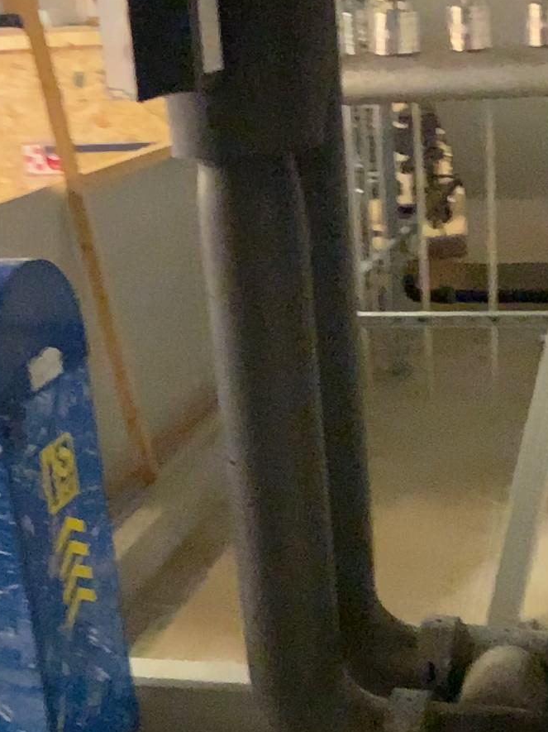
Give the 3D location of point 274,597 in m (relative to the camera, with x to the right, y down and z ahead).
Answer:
(0.00, 0.35, 1.97)

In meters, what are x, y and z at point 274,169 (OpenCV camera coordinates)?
(0.00, -0.27, 1.86)

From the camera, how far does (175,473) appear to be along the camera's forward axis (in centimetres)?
410

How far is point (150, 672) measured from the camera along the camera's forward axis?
2.90m

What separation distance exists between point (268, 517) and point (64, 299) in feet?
2.40

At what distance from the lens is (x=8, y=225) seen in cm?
396

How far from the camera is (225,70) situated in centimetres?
171

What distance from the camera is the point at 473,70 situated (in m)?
3.52

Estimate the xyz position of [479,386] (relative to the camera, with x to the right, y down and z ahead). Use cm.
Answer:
(75, 7, 476)

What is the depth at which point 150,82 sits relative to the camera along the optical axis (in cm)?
166

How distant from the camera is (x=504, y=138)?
382 cm

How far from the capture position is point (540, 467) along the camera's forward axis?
3.02 meters

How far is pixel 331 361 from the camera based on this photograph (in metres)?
2.08
